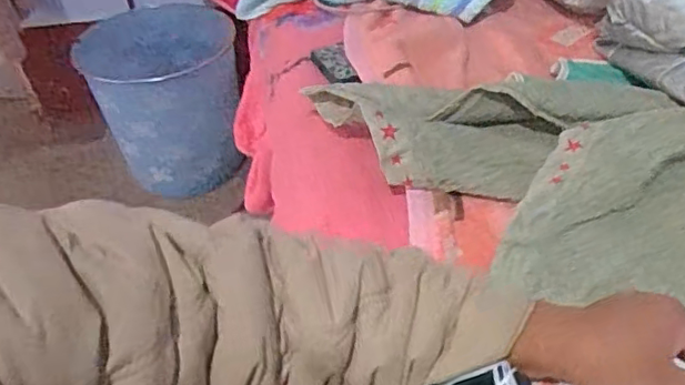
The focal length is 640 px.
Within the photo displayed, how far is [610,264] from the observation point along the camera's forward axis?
18.04 inches

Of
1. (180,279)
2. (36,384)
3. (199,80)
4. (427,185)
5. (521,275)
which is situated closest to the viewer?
(36,384)

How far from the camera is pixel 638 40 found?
608mm

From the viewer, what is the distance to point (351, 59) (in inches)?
27.36

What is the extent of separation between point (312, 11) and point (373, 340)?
1.860 ft

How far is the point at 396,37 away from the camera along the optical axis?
2.336ft

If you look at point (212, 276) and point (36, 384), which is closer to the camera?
point (36, 384)

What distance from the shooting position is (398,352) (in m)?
0.32

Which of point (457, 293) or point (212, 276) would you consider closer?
point (212, 276)

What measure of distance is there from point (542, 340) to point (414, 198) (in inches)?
8.00

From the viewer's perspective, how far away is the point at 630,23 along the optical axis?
23.73 inches

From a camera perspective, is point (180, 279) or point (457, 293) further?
point (457, 293)

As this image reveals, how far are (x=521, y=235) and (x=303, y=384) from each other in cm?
22.0

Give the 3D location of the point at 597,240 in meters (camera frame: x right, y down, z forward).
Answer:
(0.196, 0.037, 0.470)

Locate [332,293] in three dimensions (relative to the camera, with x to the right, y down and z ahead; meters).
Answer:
(-0.004, 0.051, 0.332)

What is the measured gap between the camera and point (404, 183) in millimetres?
530

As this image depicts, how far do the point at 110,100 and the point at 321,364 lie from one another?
2.638 ft

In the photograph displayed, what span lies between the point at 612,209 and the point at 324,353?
281mm

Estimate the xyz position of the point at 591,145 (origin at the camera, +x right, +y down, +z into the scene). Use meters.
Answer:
(0.209, -0.039, 0.510)

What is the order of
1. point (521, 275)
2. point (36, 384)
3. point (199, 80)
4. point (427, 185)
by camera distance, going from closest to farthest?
point (36, 384)
point (521, 275)
point (427, 185)
point (199, 80)

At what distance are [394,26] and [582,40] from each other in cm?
22.2

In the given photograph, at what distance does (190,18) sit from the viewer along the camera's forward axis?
1.13m

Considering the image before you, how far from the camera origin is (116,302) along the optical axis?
0.26 metres
